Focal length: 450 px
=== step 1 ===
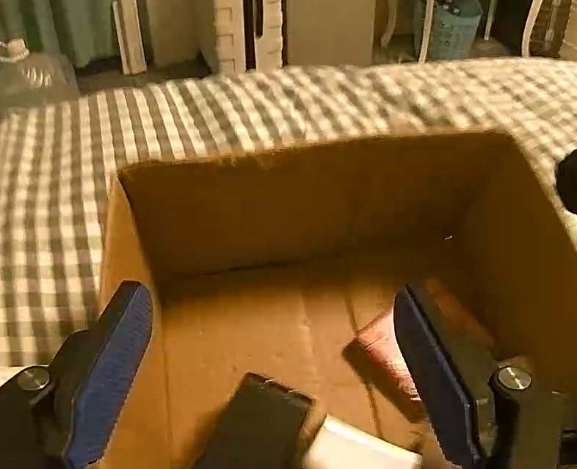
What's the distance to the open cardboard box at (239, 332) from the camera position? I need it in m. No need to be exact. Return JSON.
{"answer_m": 0.27}
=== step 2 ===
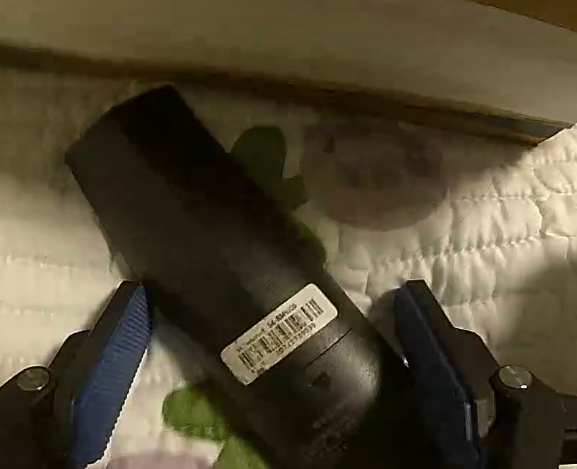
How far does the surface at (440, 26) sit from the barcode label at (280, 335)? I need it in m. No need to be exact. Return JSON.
{"answer_m": 0.07}
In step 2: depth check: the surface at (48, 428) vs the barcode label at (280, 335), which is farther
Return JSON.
{"answer": "barcode label at (280, 335)"}
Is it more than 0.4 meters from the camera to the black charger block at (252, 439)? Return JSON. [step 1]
{"answer": false}
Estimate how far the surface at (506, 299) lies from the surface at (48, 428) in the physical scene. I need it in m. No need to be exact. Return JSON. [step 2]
{"answer_m": 0.11}
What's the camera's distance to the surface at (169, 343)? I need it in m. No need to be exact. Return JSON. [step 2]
{"answer_m": 0.11}
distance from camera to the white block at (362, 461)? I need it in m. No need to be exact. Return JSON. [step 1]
{"answer_m": 0.19}
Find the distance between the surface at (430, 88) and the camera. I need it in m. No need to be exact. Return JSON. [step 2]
{"answer_m": 0.10}
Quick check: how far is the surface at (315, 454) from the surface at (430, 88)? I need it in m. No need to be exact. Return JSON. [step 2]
{"answer_m": 0.09}
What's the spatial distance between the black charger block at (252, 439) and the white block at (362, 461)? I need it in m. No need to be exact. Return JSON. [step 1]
{"answer_m": 0.05}
